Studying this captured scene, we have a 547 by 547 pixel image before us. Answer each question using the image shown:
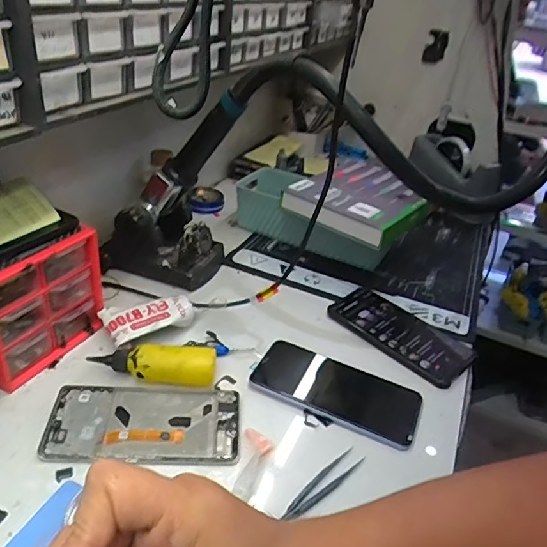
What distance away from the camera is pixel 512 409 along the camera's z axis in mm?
1537

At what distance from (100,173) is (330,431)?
1.385 feet

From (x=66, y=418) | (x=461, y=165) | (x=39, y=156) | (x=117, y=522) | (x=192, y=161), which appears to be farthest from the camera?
(x=461, y=165)

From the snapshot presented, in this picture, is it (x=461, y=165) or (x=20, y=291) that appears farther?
(x=461, y=165)

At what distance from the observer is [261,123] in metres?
1.082

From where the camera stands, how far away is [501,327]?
1455mm

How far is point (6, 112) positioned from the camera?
0.347m

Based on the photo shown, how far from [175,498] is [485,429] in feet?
5.233

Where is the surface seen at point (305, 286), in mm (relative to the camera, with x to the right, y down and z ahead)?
(43, 18, 665)

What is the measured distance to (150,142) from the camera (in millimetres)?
691

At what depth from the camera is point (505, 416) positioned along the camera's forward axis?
154.9 centimetres

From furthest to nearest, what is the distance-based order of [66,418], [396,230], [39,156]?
[396,230] > [39,156] > [66,418]

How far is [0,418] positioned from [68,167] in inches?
11.34

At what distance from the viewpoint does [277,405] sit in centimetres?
47.7

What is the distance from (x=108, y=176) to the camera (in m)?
0.640

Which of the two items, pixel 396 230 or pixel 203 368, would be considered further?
pixel 396 230

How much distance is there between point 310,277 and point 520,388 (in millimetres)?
1144

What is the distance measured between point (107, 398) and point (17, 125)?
24.3 centimetres

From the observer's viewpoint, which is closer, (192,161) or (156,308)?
(156,308)

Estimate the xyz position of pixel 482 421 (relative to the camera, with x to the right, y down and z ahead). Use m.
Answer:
(0.666, 0.471, 1.574)

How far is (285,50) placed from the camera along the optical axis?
33.11 inches

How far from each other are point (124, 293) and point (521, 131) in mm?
1292

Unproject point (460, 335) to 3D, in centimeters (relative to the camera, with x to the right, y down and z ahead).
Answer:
(22.8, 7.5, 60.3)
